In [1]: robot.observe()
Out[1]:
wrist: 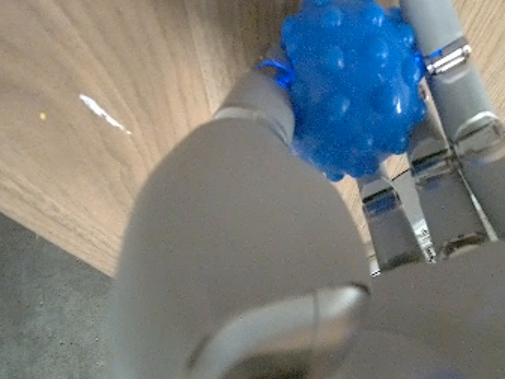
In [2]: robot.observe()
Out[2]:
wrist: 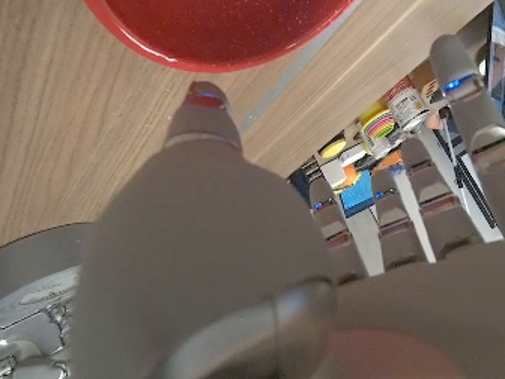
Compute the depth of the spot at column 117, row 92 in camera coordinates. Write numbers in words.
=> Eleven inches
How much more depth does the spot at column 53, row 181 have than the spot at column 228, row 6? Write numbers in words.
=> Six inches
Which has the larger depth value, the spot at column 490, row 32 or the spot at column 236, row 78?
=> The spot at column 490, row 32
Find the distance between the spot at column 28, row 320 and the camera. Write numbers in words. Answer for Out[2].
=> Twenty-one inches
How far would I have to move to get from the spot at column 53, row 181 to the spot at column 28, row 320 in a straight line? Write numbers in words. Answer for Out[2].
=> Ten inches
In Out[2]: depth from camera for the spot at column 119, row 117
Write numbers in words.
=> Twelve inches
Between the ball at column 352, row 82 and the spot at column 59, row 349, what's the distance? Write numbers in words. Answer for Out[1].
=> Forty-three inches
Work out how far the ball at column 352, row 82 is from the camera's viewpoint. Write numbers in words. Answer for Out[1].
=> Four inches
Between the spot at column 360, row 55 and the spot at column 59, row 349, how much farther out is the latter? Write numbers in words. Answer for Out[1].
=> Thirty-four inches
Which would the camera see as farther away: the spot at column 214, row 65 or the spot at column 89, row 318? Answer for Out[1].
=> The spot at column 89, row 318
